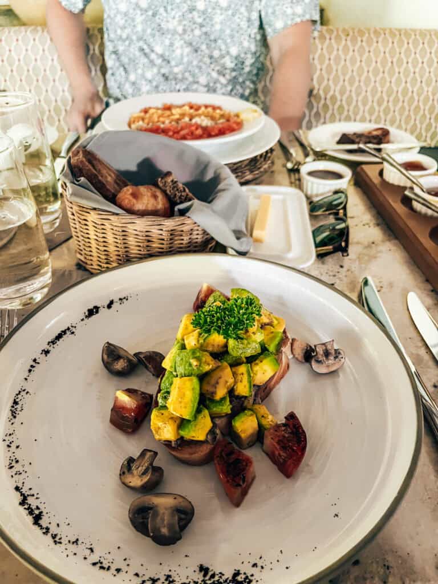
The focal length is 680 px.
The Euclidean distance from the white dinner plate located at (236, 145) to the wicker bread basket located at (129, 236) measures 34.2 centimetres.
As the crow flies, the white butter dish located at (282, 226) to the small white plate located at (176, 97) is 47.1 centimetres.
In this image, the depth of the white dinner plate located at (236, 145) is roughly 105.8 centimetres.
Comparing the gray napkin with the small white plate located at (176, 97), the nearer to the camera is the gray napkin.
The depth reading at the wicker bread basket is 78.5 centimetres.
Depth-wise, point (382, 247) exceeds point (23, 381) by 22.2 centimetres.
